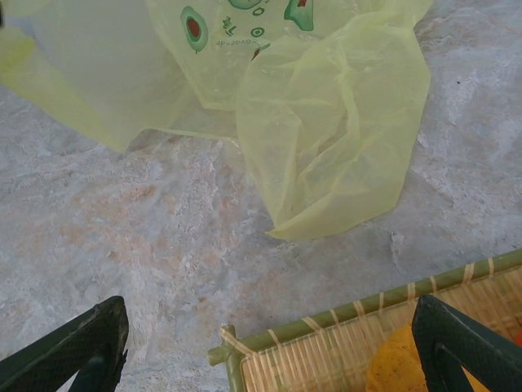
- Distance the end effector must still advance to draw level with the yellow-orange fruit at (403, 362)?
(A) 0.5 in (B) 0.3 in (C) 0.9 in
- C
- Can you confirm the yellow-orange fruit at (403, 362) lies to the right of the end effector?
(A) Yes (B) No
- A
